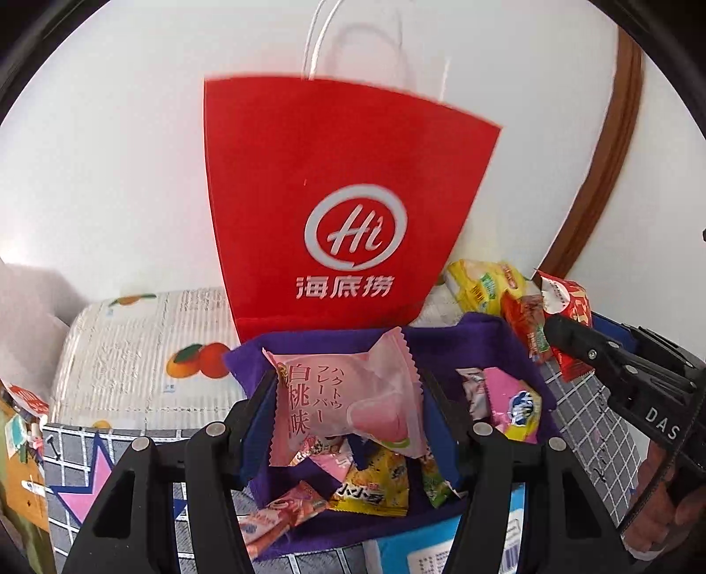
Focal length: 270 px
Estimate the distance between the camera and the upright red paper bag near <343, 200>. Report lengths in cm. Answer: 18.6
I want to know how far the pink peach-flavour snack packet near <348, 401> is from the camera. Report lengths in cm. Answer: 10.4
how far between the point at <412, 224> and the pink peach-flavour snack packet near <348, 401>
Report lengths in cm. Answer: 16.6
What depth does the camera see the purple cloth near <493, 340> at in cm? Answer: 32.5
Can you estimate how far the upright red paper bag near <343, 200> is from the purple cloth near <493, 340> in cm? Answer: 27.2
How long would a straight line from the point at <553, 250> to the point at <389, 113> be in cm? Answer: 60.7
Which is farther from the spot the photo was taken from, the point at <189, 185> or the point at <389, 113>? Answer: point at <189, 185>
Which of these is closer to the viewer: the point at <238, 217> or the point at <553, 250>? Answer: point at <238, 217>
